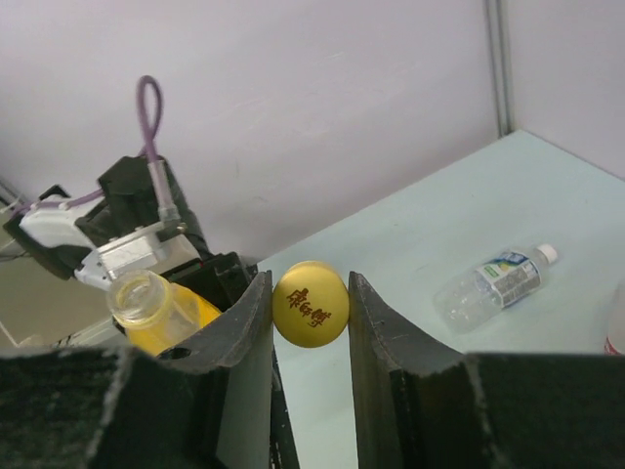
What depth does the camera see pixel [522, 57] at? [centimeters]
76.5

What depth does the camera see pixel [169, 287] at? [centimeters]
20.6

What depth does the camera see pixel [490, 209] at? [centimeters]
75.3

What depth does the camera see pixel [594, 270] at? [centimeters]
58.0

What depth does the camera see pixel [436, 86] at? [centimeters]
83.7

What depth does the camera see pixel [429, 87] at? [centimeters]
83.5

